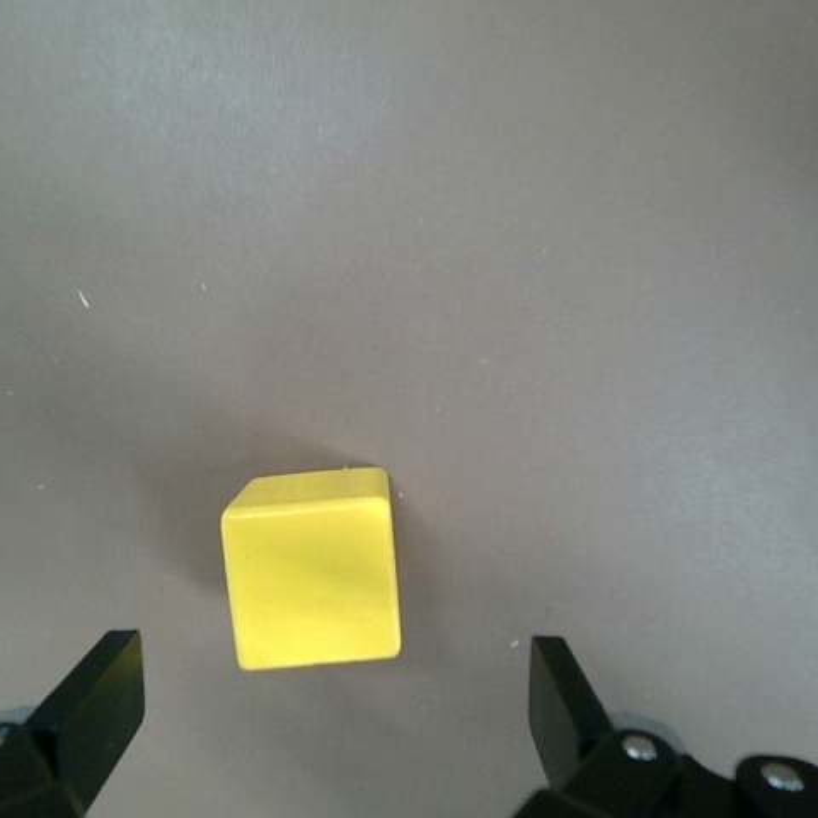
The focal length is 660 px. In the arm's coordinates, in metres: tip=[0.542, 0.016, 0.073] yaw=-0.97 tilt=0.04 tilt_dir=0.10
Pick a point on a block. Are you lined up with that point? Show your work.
Block: pixel (312, 566)
Spot straight below the gripper: (345, 622)
Gap right in the image ≈ -0.009 m
Gap up in the image ≈ 0.016 m
Image right, in the arm's axes = (cos(yaw), sin(yaw)) = (cos(-0.97), sin(-0.97)) = (0.565, -0.825)
Image up, in the arm's axes = (-sin(yaw), cos(yaw)) = (0.825, 0.565)
Move = gap right × image right + gap up × image up = -0.009 × (0.565, -0.825) + 0.016 × (0.825, 0.565) = (0.008, 0.016) m
Goal = tip + move = (0.542, 0.016) + (0.008, 0.016) = (0.550, 0.032) m
Length of the move = √(0.008² + 0.016²) = 0.018 m
Lined up (within 0.02 m)? 0.018 < 0.02, so yes
